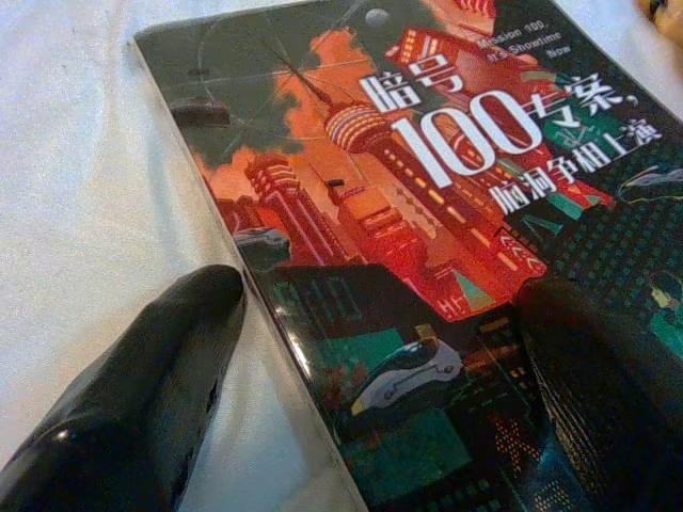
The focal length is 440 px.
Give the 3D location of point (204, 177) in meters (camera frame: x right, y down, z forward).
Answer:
(-0.037, -0.021, 0.112)

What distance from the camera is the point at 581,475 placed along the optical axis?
0.08 meters

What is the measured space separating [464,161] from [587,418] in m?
0.07

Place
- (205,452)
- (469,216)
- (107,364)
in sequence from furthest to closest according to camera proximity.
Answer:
1. (469,216)
2. (205,452)
3. (107,364)

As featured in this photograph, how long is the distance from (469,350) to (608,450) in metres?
0.03

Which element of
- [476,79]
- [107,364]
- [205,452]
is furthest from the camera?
[476,79]

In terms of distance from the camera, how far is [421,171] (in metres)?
0.12

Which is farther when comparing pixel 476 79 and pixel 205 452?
pixel 476 79

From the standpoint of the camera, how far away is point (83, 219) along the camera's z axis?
109 mm

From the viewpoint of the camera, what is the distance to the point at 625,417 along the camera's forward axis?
0.06m

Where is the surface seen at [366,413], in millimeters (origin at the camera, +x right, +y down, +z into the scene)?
(4, 32, 87)

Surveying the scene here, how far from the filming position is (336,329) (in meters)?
0.10

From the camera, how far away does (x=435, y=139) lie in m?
0.13

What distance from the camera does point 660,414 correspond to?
5.6cm

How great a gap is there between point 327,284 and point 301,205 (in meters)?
0.02

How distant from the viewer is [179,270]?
107 mm

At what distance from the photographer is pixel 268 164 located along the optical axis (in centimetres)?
11.5

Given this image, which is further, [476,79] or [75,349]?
[476,79]

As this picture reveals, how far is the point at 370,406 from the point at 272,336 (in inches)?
1.15

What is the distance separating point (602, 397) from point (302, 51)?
4.80 inches

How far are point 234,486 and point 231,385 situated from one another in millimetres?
20

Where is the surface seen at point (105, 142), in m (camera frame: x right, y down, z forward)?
(-0.067, -0.032, 0.119)

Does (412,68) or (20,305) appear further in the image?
(412,68)
